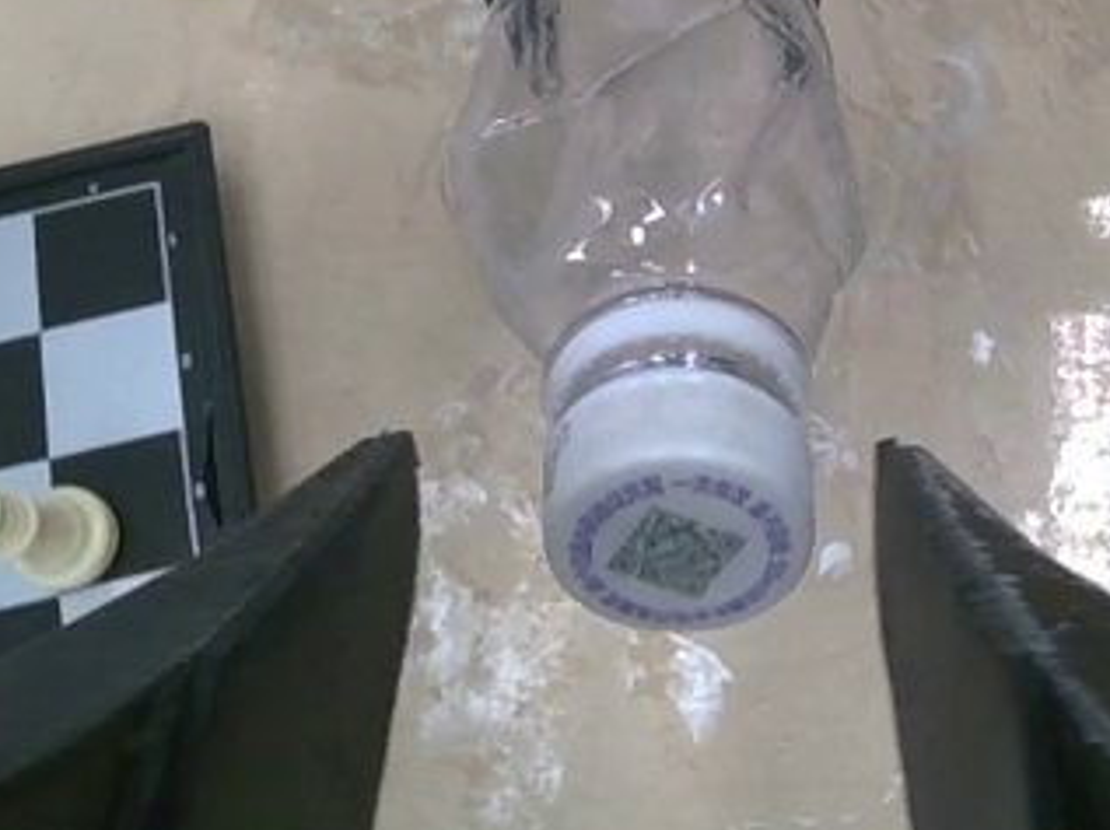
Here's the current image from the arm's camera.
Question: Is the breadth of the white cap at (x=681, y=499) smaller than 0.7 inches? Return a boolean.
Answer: false

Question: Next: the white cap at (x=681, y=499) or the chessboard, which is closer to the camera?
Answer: the white cap

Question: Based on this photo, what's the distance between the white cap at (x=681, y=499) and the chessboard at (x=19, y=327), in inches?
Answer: about 11.4 inches

